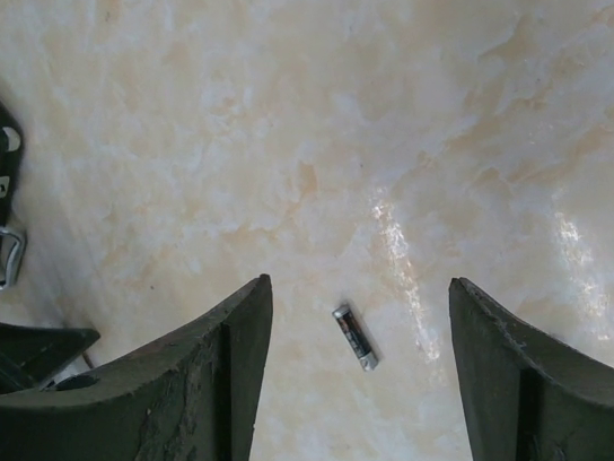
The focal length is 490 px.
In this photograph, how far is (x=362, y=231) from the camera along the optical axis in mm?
287

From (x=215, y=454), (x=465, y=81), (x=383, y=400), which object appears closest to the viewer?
(x=215, y=454)

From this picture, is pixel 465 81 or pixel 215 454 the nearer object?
pixel 215 454

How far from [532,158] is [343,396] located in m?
0.20

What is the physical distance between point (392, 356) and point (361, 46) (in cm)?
18.2

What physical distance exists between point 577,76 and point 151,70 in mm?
282

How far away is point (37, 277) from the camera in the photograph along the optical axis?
1.801 feet

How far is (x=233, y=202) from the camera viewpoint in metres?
0.34

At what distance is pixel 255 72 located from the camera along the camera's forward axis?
0.30 metres

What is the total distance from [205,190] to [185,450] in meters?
0.29

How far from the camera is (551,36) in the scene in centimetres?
20.0

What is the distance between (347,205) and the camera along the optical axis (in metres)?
0.29

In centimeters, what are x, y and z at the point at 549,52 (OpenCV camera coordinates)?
(10.7, -7.9, 20.2)

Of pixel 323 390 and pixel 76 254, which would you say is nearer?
pixel 323 390

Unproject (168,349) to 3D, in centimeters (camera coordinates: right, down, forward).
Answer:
(-2.5, 2.2, 9.5)

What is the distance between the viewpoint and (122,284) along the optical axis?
456 mm

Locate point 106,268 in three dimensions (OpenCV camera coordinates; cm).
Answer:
(-17.7, 3.3, 46.4)

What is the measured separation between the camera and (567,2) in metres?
0.19

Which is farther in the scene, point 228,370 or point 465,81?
point 465,81

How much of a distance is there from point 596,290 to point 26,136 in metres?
0.49

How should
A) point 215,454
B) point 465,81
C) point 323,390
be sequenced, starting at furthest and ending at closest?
point 323,390
point 465,81
point 215,454

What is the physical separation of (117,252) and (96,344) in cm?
12.2

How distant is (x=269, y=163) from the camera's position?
31.6 centimetres
